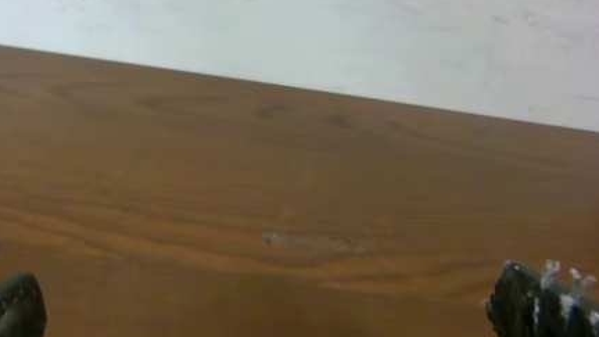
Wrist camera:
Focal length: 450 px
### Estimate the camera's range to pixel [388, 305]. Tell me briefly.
The camera sees pixel [388, 305] at a depth of 32.5 cm.

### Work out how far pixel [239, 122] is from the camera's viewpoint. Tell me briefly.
The camera sees pixel [239, 122] at a depth of 50.1 cm.

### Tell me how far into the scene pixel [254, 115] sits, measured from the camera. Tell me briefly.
In this image, the depth of pixel [254, 115] is roughly 52.0 cm.

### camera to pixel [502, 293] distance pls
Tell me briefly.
Pixel [502, 293] is at a depth of 9.7 cm.

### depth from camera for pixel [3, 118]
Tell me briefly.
The distance between the lens and pixel [3, 118] is 41.9 cm.

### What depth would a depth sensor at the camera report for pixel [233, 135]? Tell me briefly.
Relative to the camera, pixel [233, 135] sits at a depth of 47.6 cm.

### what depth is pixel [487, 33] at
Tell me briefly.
The camera is separated from pixel [487, 33] by 58.1 cm.

